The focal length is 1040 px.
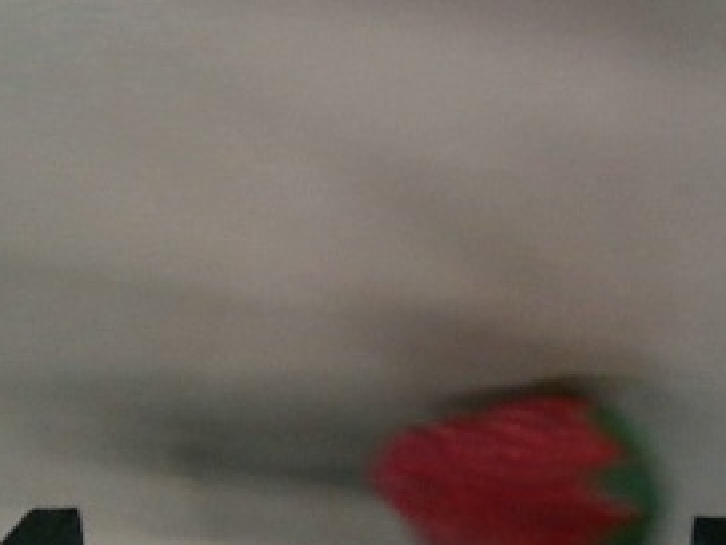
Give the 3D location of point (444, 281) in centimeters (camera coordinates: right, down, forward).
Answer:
(1.2, 0.1, 14.7)

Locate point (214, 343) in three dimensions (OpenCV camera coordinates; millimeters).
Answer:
(-22, 10, 159)

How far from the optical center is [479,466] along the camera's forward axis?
13.8cm

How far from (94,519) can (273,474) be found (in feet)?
0.109

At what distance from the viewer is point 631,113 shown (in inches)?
5.10

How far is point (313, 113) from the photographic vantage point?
0.136 m

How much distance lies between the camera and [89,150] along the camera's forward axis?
144 millimetres

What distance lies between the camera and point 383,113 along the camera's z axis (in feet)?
0.442

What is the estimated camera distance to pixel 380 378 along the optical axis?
15.8 cm

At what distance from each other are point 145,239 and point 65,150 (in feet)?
0.054

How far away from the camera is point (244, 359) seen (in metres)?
0.160

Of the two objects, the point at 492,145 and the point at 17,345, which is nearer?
the point at 492,145

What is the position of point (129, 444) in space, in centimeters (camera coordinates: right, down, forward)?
(-3.7, 2.7, 17.2)

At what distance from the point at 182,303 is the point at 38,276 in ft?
0.070

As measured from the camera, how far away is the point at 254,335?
0.157m

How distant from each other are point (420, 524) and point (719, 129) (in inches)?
2.58

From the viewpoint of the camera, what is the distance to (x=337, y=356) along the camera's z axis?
15.7 centimetres

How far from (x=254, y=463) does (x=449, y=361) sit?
3.8cm
